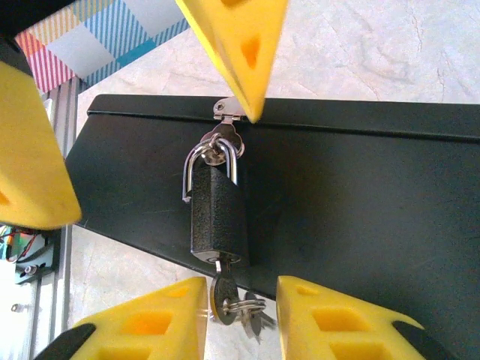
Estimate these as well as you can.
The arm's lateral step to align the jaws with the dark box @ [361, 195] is 0.04m to the right.
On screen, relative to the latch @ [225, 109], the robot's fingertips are lower.
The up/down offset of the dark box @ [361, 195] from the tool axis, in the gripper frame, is 0.02m up.
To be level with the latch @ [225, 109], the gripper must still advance 0.08m.
